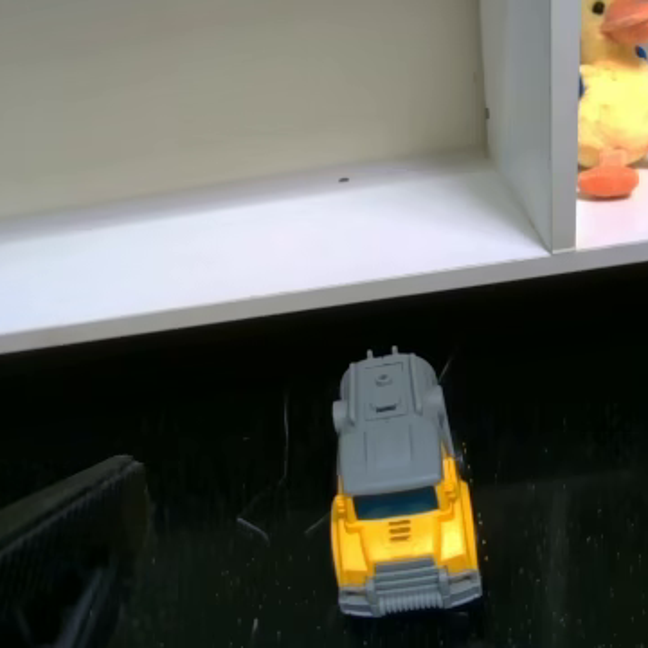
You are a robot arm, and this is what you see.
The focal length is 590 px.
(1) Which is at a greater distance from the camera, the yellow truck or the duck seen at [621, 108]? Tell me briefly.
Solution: I'd go with the duck.
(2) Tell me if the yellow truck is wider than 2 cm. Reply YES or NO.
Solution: YES.
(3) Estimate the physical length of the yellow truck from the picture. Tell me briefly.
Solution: 10.9 cm end to end.
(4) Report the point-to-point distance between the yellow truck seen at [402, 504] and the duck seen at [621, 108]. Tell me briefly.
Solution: I get 25.9 cm.
